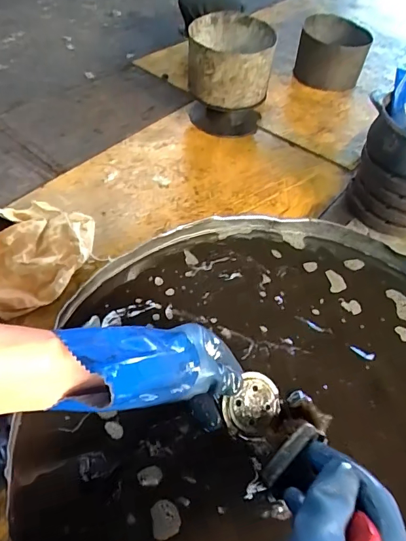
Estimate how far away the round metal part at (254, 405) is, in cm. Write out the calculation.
Opposite edges: (251, 371), (252, 439)
Physical size ≈ 7.4 cm
Apparent size = √((252 − 251)² + (439 − 371)²) = 68 px
Focal length ≈ 430 px
Depth = focal length × physical size / apparent size = 430 × 7.4 / 68 = 46.8 cm
